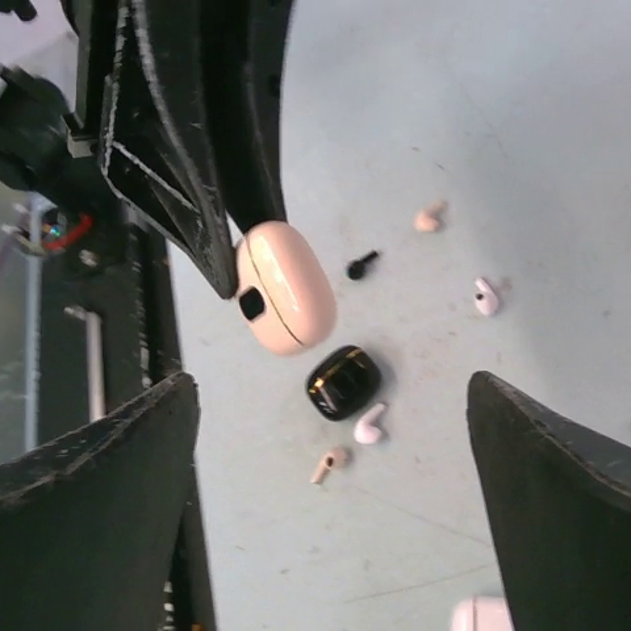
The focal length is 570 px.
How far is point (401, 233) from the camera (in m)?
0.46
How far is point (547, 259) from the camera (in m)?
0.41
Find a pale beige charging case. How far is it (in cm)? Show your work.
Pixel: (284, 296)
Edge pixels: (250, 231), (311, 346)
Span in the image = sqrt((311 - 250)^2 + (346 - 231)^2) = 130 px
Real span: about 5.1 cm
Distance from the camera = focal length * real span / span in the image = 570 * 5.1 / 130 = 22.4 cm
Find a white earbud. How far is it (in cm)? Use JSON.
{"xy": [368, 434], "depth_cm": 39.1}
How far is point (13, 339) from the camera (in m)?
0.56
